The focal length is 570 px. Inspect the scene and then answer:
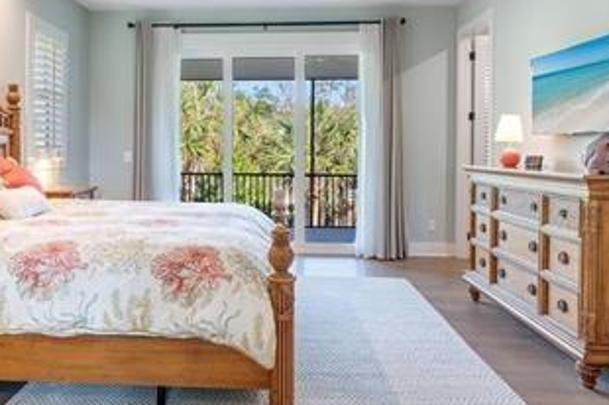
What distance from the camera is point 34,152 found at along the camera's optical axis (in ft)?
16.4

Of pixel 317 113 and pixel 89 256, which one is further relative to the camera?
pixel 317 113

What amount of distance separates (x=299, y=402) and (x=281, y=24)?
15.1 ft

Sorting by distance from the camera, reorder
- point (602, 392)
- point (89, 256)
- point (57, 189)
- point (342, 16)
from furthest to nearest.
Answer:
point (342, 16) → point (57, 189) → point (602, 392) → point (89, 256)

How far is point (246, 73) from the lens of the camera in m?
6.55

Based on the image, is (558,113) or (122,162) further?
(122,162)

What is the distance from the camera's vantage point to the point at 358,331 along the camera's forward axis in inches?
155

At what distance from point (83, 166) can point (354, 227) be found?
325 cm

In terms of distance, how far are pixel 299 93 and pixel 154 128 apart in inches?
67.5

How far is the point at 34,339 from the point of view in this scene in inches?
93.5

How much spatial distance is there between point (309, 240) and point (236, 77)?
2.08 metres

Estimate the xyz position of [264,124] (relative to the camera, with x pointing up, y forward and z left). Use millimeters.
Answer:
(916, 6630, 498)

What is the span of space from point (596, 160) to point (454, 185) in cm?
325

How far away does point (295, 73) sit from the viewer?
653 centimetres

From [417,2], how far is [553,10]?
211 centimetres

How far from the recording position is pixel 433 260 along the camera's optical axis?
647 centimetres

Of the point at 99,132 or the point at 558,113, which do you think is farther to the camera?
the point at 99,132

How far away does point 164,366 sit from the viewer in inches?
95.8

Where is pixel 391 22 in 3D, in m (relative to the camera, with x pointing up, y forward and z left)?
(1.99, 6.33, -0.93)

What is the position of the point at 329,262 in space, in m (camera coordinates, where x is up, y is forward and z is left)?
(-0.61, 6.23, -0.22)

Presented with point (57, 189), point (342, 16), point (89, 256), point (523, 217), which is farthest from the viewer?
point (342, 16)

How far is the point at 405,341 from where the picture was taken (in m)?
3.80

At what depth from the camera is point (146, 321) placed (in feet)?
7.71
